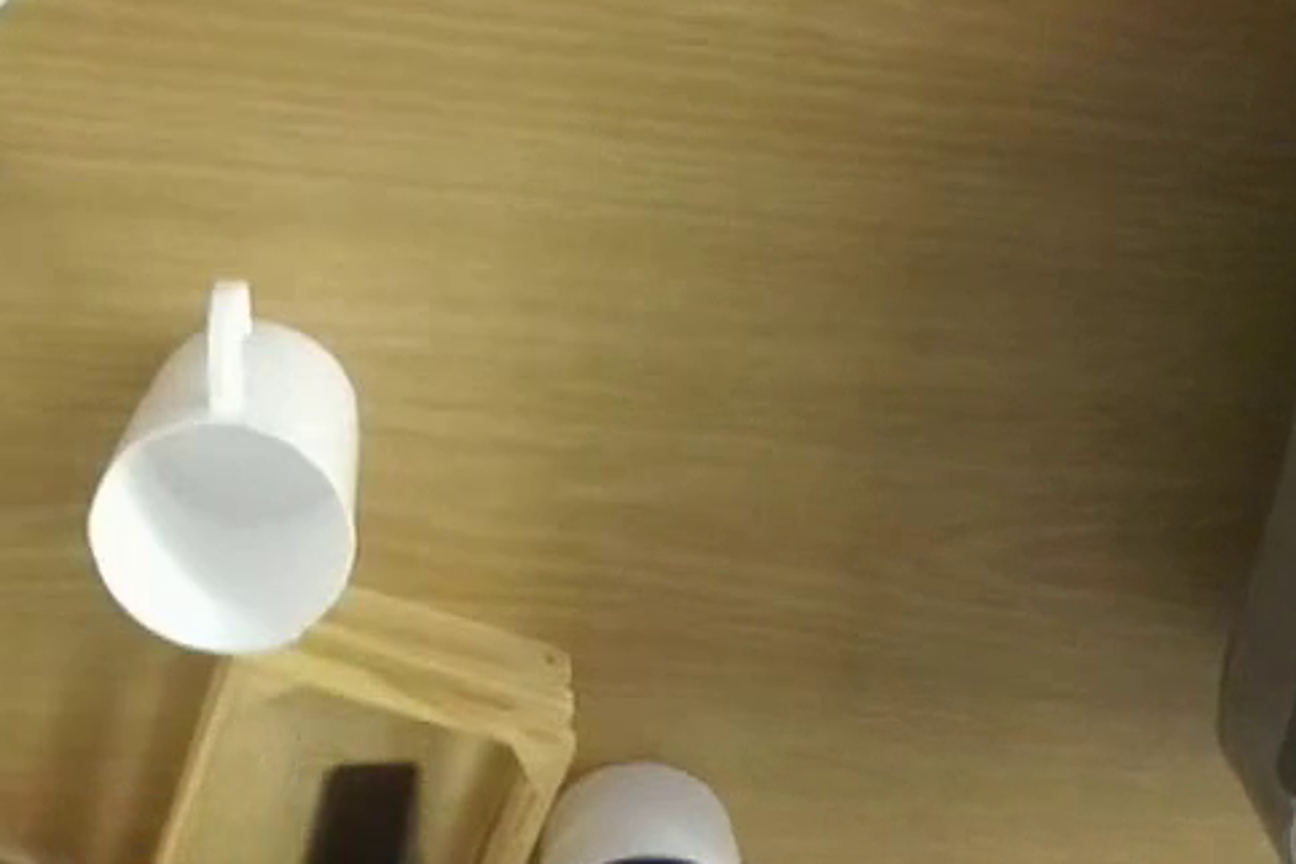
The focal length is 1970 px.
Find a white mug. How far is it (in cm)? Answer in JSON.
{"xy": [226, 505], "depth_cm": 54.7}
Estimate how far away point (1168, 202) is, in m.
0.585
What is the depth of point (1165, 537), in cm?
64.2
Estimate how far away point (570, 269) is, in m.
0.590
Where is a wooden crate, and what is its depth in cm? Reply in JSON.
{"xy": [417, 688], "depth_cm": 60.1}
